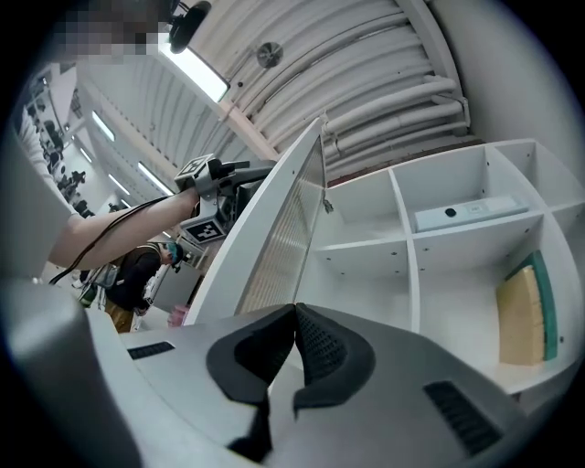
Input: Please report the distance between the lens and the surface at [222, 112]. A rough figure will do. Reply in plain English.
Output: It's roughly 1114 millimeters from the lens.
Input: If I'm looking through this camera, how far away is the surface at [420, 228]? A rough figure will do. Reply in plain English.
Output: The depth is 268 millimeters.
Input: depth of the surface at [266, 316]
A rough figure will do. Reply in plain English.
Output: 82 millimeters, roughly.
